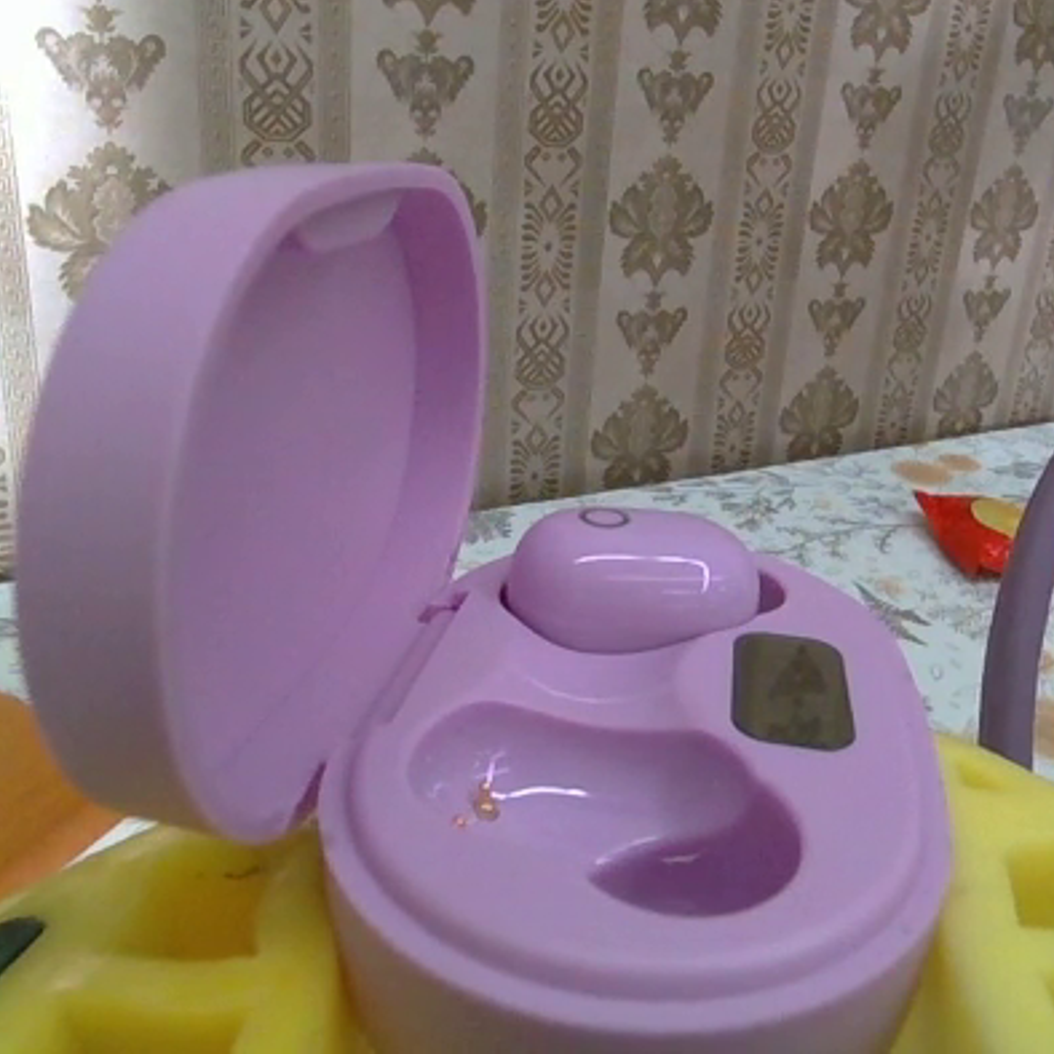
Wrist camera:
Prompt: Please work out how wide the earbud @ (608, 579) is.
Response: 1.2 cm

Prompt: Give an estimate of the overall length of the earbud @ (608, 579).
Response: 2.1 cm

Prompt: How far is it from the purple charging case @ (239, 678) over to the earbud @ (608, 579)?
Response: 2.8 cm

